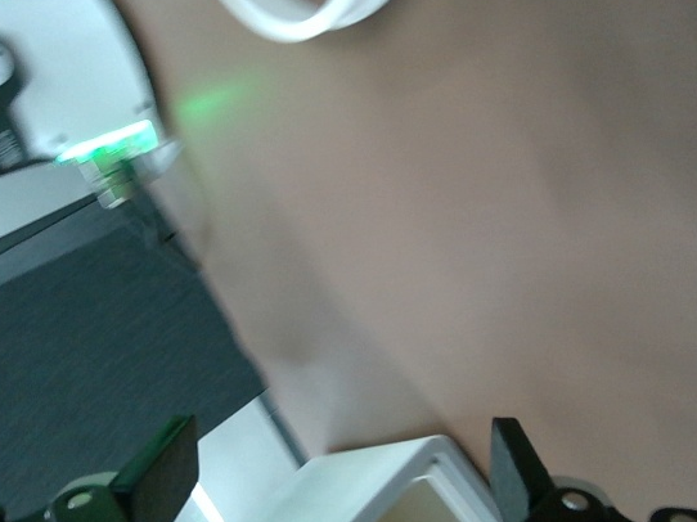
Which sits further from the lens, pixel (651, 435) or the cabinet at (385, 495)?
cabinet at (385, 495)
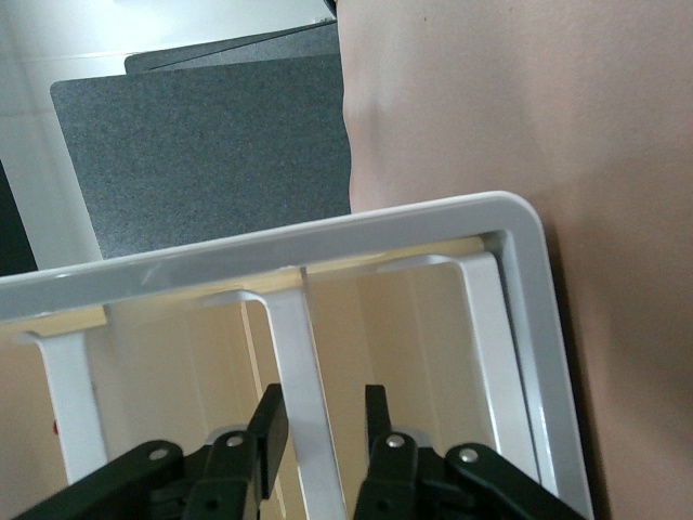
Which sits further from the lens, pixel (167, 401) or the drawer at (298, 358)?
pixel (167, 401)
